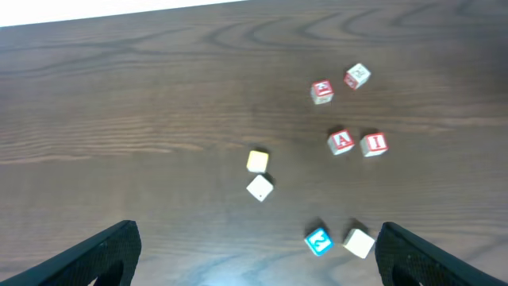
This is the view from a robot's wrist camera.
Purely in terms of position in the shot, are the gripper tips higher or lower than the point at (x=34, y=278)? The gripper tips are higher in the shot.
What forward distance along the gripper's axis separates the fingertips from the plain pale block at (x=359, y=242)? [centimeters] 20.7 cm in the pointing direction.
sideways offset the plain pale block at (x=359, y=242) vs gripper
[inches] I'd say 6.0 in right.
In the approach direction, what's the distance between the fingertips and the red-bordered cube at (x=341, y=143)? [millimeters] Looks like 315 mm.
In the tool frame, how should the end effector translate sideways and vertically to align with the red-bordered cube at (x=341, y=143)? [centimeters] Move 14.3 cm right and 11.7 cm down.
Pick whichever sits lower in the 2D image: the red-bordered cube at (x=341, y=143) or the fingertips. In the 2D image, the fingertips appear lower than the red-bordered cube at (x=341, y=143).
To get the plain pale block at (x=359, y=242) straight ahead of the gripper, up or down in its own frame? Move the gripper down.
